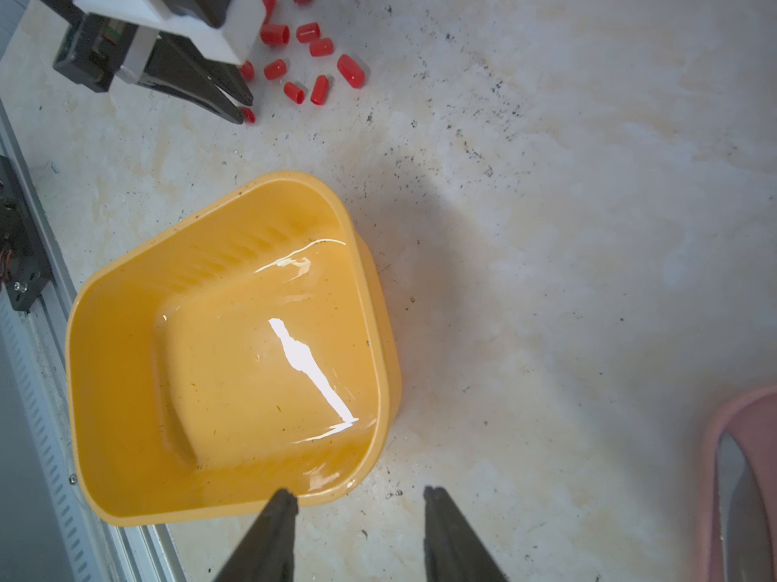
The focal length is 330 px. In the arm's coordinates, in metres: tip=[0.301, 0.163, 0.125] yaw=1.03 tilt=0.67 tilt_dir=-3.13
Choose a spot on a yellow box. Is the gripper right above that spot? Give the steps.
Yellow box: at (233, 370)
Going straight down, the gripper lands at: (434, 414)
Gap right in the picture ≈ -0.157 m
Gap up in the picture ≈ 0.019 m
Picture right, in the arm's axes = (cos(yaw), sin(yaw)) = (cos(1.03), sin(1.03)) = (0.515, 0.857)
Picture up, in the arm's axes = (-sin(yaw), cos(yaw)) = (-0.857, 0.515)
Move = gap right * picture right + gap up * picture up = -0.157 * (0.515, 0.857) + 0.019 * (-0.857, 0.515) = (-0.097, -0.125) m
Target = tip + move = (0.301, 0.163) + (-0.097, -0.125) = (0.204, 0.038) m
Distance to move = sqrt((-0.097)^2 + (-0.125)^2) = 0.158 m
Lined up (within 0.02 m)? 0.158 >= 0.02, so no
